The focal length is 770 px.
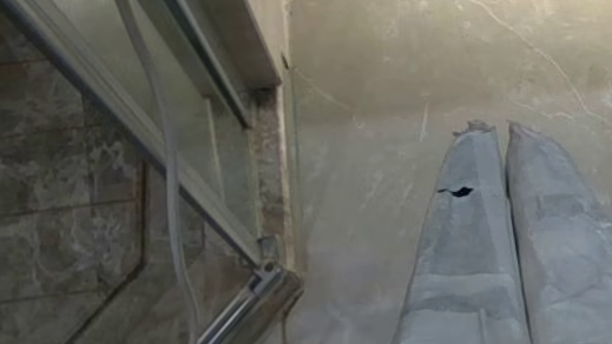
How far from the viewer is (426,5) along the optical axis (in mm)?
772

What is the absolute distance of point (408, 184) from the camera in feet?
2.291

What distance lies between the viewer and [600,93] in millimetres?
702

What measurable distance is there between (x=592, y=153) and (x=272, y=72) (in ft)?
0.991

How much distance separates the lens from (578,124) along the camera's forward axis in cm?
69.4

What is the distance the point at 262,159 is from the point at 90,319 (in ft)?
0.627

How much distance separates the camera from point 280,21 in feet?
2.439

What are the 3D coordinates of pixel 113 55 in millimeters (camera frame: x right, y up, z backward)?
(-91, 55, -387)

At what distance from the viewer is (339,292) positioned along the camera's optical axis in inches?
26.18

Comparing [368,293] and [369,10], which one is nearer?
[368,293]

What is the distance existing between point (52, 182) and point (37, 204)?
23 millimetres

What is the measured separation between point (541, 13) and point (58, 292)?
0.516 metres

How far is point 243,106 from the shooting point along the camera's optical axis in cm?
67.2

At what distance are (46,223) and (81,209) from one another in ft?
0.101

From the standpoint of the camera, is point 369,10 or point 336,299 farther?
point 369,10

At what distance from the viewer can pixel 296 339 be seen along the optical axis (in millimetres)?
651

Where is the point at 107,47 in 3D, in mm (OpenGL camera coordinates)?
(-93, 59, -382)

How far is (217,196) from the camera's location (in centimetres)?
53.8

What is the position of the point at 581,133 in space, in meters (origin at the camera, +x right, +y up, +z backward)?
(0.258, 0.036, -0.690)

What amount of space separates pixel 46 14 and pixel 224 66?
0.308 m
